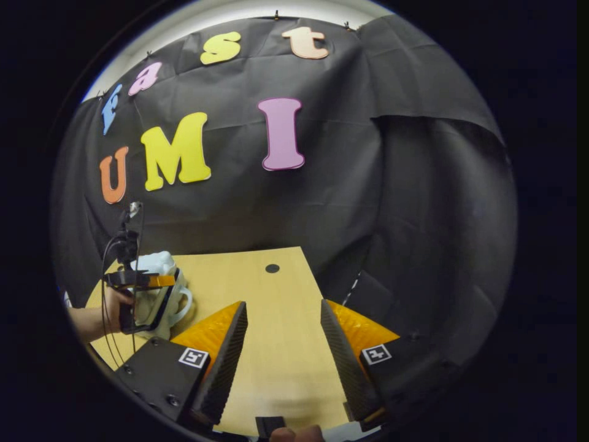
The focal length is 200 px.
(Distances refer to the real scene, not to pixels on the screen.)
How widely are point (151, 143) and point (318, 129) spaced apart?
0.68 meters

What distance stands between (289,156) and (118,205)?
2.537 ft

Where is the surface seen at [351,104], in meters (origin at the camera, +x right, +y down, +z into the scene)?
(0.245, -0.561, 0.693)

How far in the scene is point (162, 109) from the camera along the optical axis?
56.5 cm

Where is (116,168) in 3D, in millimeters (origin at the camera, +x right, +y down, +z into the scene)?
(-747, -287, 582)

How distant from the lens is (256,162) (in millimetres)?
737

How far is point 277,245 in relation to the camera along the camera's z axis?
2.939 feet

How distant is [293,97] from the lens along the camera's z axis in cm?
65.1

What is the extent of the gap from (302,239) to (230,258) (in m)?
0.33

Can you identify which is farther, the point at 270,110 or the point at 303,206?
the point at 303,206

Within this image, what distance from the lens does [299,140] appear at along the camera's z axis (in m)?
0.73

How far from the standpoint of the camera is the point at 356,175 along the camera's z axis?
0.82m

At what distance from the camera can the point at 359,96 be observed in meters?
0.68

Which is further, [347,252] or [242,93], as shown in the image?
[347,252]

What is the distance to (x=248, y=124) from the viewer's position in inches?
26.43

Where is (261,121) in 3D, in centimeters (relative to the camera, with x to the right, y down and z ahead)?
(-11.4, -43.1, 67.2)

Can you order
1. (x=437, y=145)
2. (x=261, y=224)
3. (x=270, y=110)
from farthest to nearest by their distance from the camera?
(x=261, y=224), (x=270, y=110), (x=437, y=145)

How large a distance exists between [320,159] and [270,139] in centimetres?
21.4

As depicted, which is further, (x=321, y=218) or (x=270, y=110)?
(x=321, y=218)

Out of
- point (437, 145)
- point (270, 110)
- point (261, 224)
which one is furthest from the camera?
point (261, 224)

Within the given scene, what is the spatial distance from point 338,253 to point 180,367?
0.96 m

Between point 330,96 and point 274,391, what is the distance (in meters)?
1.09

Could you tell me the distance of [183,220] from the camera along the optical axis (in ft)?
2.52
